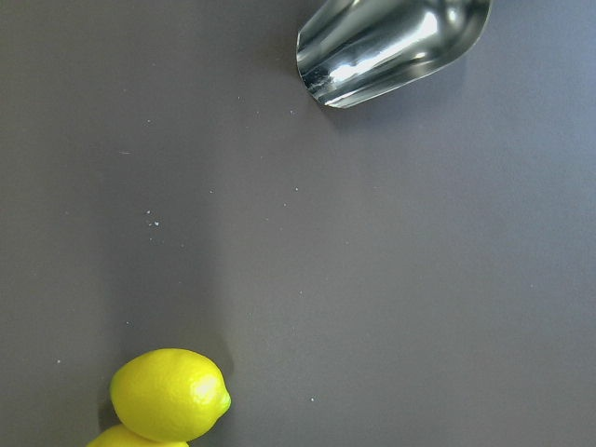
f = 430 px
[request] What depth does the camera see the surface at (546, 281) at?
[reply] approximately 368 mm
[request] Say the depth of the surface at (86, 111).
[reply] approximately 345 mm
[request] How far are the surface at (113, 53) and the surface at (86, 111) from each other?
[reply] approximately 51 mm
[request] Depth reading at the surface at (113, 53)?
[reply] approximately 343 mm
